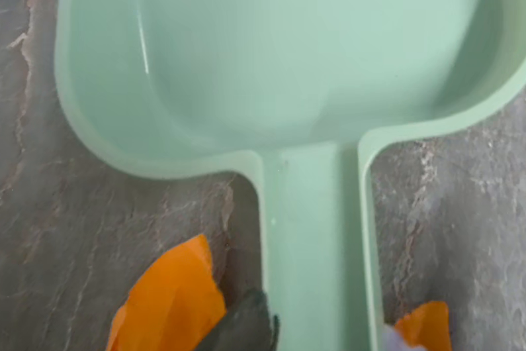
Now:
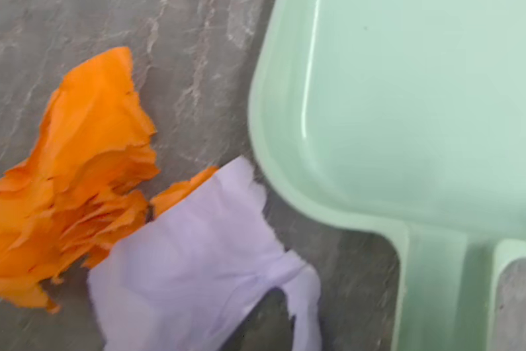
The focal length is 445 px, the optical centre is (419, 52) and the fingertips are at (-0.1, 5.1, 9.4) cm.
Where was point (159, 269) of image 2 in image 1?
out of view
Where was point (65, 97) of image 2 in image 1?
[133, 314]
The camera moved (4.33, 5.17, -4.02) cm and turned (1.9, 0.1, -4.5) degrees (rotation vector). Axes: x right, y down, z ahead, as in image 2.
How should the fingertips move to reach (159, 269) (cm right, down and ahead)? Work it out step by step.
In image 1: out of view, so can't triangulate
Depth by eye ≈ 14.5 cm
Right of the camera ≈ -8.5 cm
Down from the camera ≈ 6.6 cm
From the fingertips = (right, down, depth) − fingertips = (-8.5, 6.6, 14.5) − (-0.1, 5.1, 9.4) = (-8.4, 1.5, 5.1) cm
Between the fingers? no
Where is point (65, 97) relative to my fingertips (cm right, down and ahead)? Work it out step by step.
In image 1: (133, 314)
Lens distortion: small
With the camera's turn undone = (133, 314) rotated by (-1.9, -0.1, 4.5) degrees = (106, 311)
Parallax in y = 311 − 97 = 214 px
Pixels from centre = 311 − 52 = 259 px
Depth = (focal length × move down − pixels from centre × move ahead) ÷ parallax = (445 × 5.17 − 259 × (-4.02)) ÷ 214 = (2300.65 − (-1041.18)) ÷ 214 = 3341.83 ÷ 214 = 15.6 cm
Right of the camera ≈ -12.5 cm
Down from the camera ≈ 1.4 cm
From the fingertips = (right, down, depth) − fingertips = (-12.5, 1.4, 15.6) − (-0.1, 5.1, 9.4) = (-12.4, -3.7, 6.2) cm
Between the fingers? no
